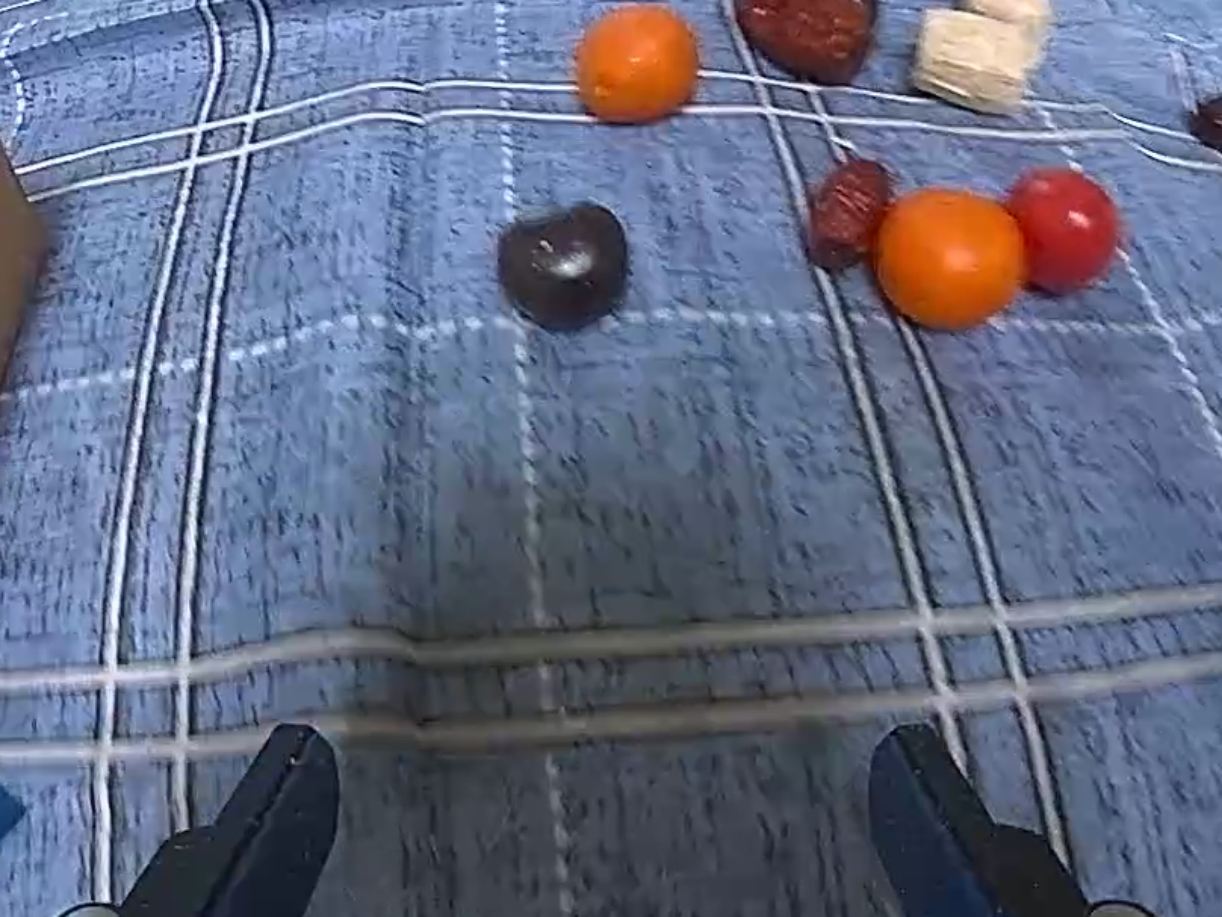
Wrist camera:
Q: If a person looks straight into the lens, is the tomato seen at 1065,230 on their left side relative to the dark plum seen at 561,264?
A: yes
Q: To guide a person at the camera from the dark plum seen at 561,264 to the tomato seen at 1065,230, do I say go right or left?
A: right
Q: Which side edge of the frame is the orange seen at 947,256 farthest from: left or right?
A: left
